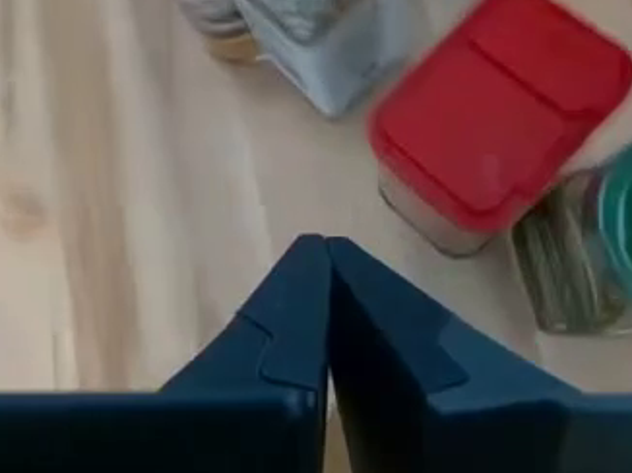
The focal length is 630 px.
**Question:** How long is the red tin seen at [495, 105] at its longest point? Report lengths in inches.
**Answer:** around 2.5 in

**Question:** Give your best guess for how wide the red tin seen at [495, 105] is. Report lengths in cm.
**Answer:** around 4.6 cm

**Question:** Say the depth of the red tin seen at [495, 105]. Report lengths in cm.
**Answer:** around 16.5 cm

